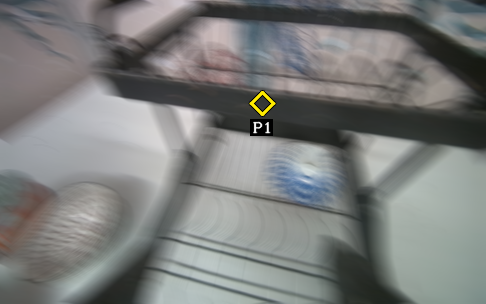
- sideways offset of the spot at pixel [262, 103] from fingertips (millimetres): 11 to the right
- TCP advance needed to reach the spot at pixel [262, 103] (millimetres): 37
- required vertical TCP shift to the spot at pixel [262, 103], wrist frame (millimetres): 66 up
